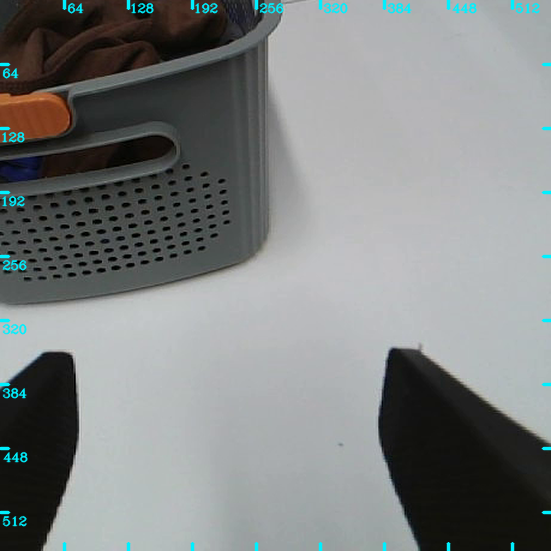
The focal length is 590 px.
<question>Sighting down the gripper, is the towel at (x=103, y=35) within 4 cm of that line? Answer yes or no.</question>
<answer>No.</answer>
